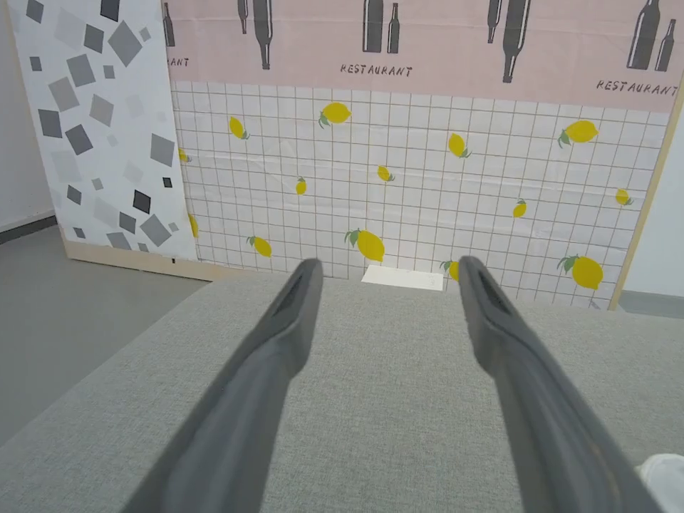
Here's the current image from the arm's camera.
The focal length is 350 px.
Guess how far the surface at (254, 33) is from the lens.
About 33.6 inches from the camera.
Now find how far the surface at (63, 310) is from the surface at (480, 106).
Approximately 52.2 inches.
Find the depth of the surface at (94, 65).
About 39.8 inches.
Quick one: depth of the surface at (63, 310)?
It's about 44.1 inches away.
